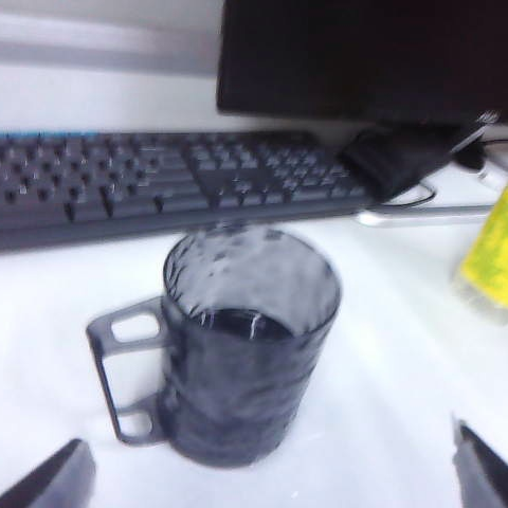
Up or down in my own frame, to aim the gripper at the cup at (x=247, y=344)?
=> In the tool frame, the vertical direction toward the cup at (x=247, y=344) is down.
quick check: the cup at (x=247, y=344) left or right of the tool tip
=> Measured against the claw, the cup at (x=247, y=344) lies left.
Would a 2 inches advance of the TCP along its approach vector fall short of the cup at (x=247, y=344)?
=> Yes
